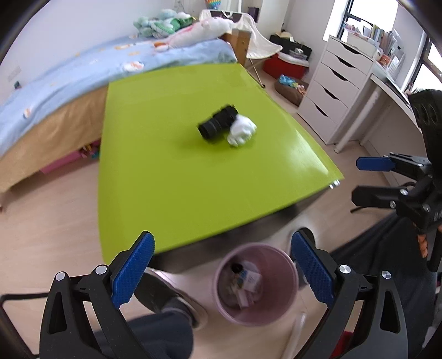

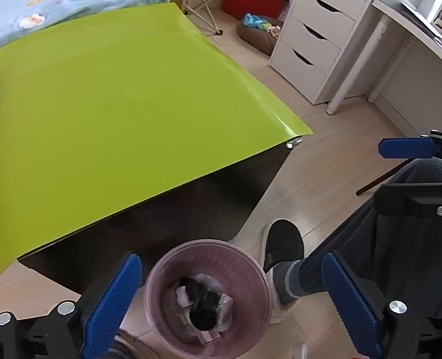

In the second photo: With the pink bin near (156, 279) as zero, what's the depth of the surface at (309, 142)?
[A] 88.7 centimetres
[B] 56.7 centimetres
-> [B] 56.7 centimetres
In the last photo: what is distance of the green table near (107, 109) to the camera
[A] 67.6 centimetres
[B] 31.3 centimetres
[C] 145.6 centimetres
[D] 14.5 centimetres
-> [B] 31.3 centimetres
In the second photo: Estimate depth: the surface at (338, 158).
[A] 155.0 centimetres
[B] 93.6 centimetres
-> [B] 93.6 centimetres
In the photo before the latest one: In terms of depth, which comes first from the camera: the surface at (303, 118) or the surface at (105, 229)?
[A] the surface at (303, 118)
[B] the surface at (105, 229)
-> [B] the surface at (105, 229)
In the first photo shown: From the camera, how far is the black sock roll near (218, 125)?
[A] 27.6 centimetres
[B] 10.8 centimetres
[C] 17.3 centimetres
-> [A] 27.6 centimetres
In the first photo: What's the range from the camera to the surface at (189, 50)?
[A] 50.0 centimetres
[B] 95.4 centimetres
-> [A] 50.0 centimetres
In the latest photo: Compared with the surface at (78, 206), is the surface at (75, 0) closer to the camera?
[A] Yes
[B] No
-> [B] No
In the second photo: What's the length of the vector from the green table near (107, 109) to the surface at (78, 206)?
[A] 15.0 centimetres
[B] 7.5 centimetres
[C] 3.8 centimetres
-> [A] 15.0 centimetres
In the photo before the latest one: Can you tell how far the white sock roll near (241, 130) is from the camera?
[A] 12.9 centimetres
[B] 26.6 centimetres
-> [B] 26.6 centimetres
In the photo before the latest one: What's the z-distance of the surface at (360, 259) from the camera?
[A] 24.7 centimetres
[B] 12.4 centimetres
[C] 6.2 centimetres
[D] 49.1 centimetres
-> [A] 24.7 centimetres
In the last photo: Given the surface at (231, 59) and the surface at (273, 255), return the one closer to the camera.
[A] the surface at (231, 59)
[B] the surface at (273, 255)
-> [A] the surface at (231, 59)
